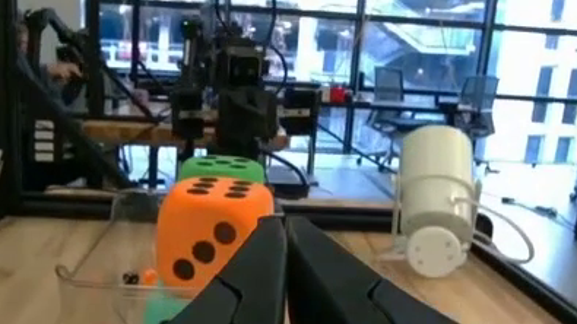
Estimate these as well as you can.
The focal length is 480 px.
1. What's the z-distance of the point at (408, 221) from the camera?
approx. 65.8 cm
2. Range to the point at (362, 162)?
approx. 466.6 cm
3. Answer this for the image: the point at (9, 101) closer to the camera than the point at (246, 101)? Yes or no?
no
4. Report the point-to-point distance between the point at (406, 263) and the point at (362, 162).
approx. 402.7 cm
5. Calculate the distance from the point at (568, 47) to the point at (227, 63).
approx. 502.5 cm
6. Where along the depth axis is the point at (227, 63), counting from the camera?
approx. 62.3 cm
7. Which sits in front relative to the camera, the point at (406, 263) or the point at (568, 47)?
the point at (406, 263)
